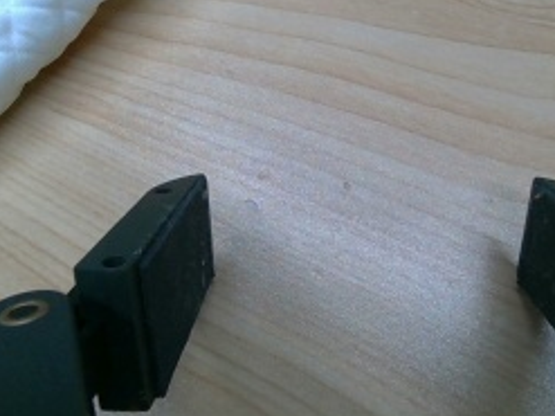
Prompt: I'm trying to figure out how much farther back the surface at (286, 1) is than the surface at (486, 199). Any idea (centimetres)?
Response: 3.4 cm.

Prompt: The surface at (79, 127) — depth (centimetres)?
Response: 12.9 cm.

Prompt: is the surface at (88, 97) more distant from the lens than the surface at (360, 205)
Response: Yes.

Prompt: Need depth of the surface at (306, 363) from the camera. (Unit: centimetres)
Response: 9.8 cm.

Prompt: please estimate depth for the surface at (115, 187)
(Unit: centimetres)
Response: 12.0 cm.

